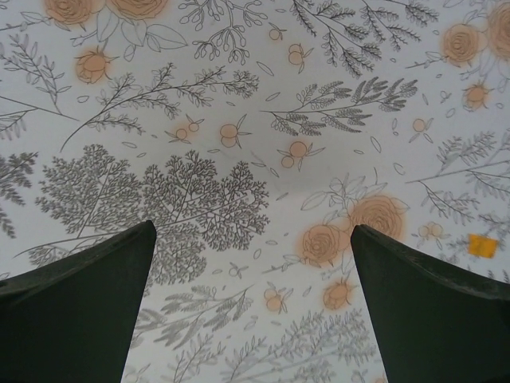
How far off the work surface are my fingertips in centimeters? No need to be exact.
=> The tips are 6 cm up.
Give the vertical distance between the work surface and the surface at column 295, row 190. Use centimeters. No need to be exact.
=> Its height is 0 cm.
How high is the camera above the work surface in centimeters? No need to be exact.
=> The camera is at 21 cm.
